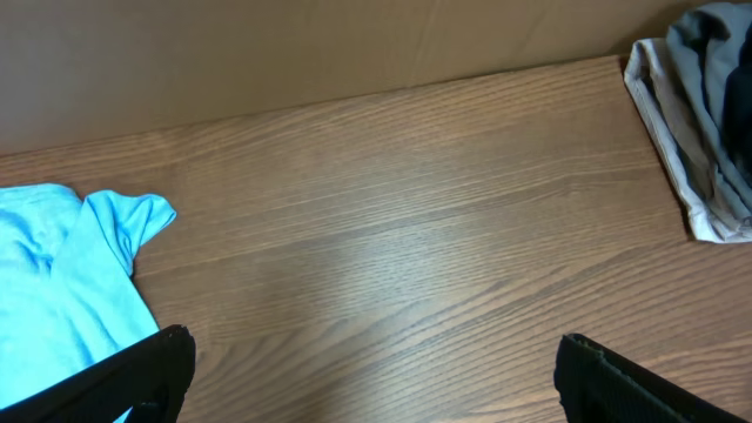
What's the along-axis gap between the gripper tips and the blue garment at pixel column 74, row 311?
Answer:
213 mm
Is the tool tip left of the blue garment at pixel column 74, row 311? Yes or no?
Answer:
no
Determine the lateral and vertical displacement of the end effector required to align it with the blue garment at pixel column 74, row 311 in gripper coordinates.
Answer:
left: 291 mm, then down: 174 mm
